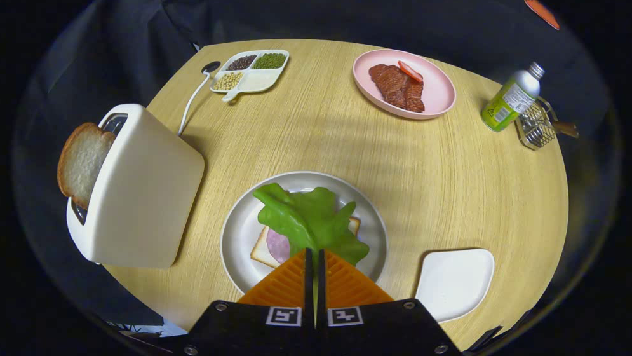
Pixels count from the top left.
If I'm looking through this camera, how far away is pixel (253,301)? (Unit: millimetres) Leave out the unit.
81

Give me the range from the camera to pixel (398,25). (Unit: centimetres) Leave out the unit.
37.5

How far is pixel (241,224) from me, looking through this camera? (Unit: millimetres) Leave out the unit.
252

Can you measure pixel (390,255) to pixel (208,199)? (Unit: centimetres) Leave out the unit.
27.6

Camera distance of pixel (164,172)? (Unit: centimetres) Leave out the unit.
20.8

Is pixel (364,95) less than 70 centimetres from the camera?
yes

